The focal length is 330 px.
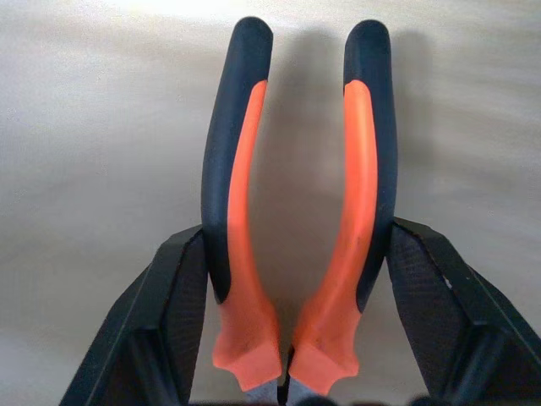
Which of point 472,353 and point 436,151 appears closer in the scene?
point 472,353

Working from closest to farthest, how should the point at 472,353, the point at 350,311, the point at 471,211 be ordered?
1. the point at 472,353
2. the point at 350,311
3. the point at 471,211

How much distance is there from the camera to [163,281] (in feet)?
0.23

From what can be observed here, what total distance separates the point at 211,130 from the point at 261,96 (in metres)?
0.02

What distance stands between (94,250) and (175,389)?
0.07 metres

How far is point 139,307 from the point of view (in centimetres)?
6.4

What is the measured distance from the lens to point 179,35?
12.3cm

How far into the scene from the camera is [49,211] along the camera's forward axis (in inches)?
4.69

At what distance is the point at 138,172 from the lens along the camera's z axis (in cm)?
12.0

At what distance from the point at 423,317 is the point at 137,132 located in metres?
0.11

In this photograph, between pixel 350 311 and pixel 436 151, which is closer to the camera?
pixel 350 311

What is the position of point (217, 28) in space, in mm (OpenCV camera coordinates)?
(-18, -65, 123)

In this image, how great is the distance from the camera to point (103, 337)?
0.06m

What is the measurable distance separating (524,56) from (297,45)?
8.0cm

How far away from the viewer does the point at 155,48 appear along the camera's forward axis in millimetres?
124

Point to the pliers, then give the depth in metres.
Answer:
[359, 194], 0.084 metres

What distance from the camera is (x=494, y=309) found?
62mm

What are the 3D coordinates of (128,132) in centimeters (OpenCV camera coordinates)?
(-5.1, -2.6, 12.1)
